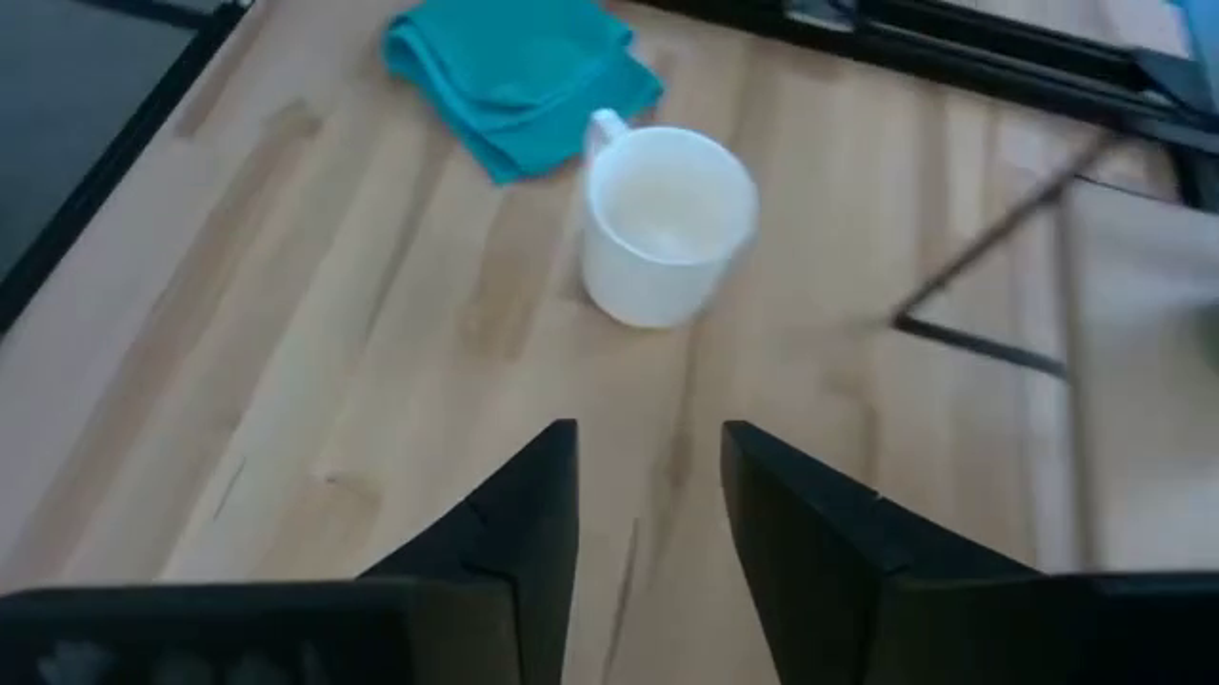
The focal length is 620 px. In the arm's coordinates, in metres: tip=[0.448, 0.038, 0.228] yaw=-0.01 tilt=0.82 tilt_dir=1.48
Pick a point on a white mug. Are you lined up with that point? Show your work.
White mug: at (656, 217)
Spot straight below the gripper: (584, 578)
Error right in the picture ≈ 0.034 m
Error up in the picture ≈ 0.189 m
Picture right, in the arm's axes = (cos(yaw), sin(yaw)) = (cos(-0.01), sin(-0.01)) = (1.000, -0.010)
Picture up, in the arm's axes = (-sin(yaw), cos(yaw)) = (0.010, 1.000)
Move = error right × picture right + error up × picture up = 0.034 × (1.000, -0.010) + 0.189 × (0.010, 1.000) = (0.036, 0.189) m
Goal = tip + move = (0.448, 0.038) + (0.036, 0.189) = (0.484, 0.227) m
Distance to move = √(0.036² + 0.189²) = 0.192 m
Lined up (within 0.02 m)? 0.192 ≥ 0.02, so no
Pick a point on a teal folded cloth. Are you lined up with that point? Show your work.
Teal folded cloth: at (524, 77)
Spot straight below the gripper: (584, 578)
Error right in the picture ≈ -0.050 m
Error up in the picture ≈ 0.328 m
Picture right, in the arm's axes = (cos(yaw), sin(yaw)) = (cos(-0.01), sin(-0.01)) = (1.000, -0.010)
Picture up, in the arm's axes = (-sin(yaw), cos(yaw)) = (0.010, 1.000)
Move = error right × picture right + error up × picture up = -0.050 × (1.000, -0.010) + 0.328 × (0.010, 1.000) = (-0.047, 0.329) m
Goal = tip + move = (0.448, 0.038) + (-0.047, 0.329) = (0.401, 0.367) m
Distance to move = √((-0.047)² + 0.329²) = 0.332 m
Lined up (within 0.02 m)? 0.332 ≥ 0.02, so no
